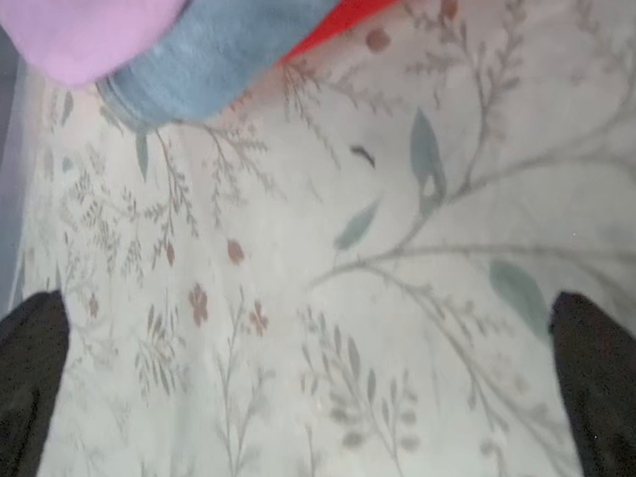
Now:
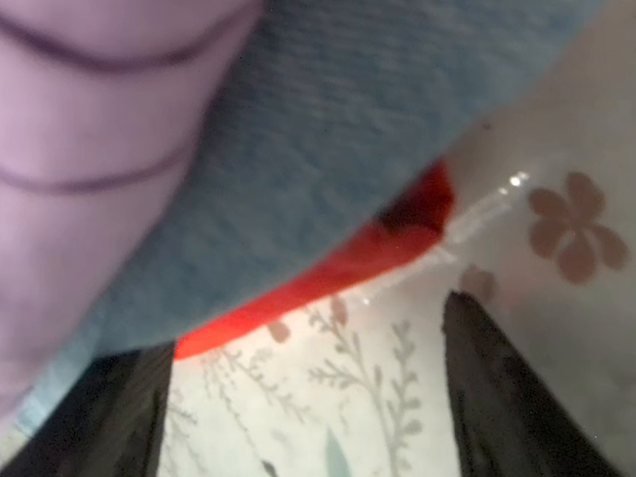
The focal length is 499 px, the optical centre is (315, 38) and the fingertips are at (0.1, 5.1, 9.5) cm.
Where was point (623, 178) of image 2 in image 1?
out of view
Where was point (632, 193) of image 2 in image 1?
out of view
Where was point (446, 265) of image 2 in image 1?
out of view
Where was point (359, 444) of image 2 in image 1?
[450, 114]
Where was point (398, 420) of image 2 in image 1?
[496, 81]
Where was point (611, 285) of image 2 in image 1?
out of view
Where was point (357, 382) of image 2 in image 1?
[458, 62]
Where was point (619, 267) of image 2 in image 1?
out of view
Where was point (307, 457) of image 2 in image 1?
[390, 144]
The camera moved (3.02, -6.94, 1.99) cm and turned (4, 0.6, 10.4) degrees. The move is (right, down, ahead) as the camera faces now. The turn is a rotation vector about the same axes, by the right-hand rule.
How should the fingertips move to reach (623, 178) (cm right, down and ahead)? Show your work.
Same point in image 1: out of view, so can't triangulate
Depth by eye ≈ 8.0 cm
Right of the camera ≈ 5.0 cm
Down from the camera ≈ 2.1 cm
From the fingertips = (right, down, depth) - fingertips = (5.0, 2.1, 8.0) - (0.1, 5.1, 9.5) = (4.9, -3.0, -1.5) cm
Between the fingers? no
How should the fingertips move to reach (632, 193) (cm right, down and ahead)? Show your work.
Same point in image 1: out of view, so can't triangulate
Depth by eye ≈ 7.9 cm
Right of the camera ≈ 5.1 cm
Down from the camera ≈ 2.3 cm
From the fingertips = (right, down, depth) - fingertips = (5.1, 2.3, 7.9) - (0.1, 5.1, 9.5) = (5.0, -2.8, -1.6) cm
Between the fingers? no
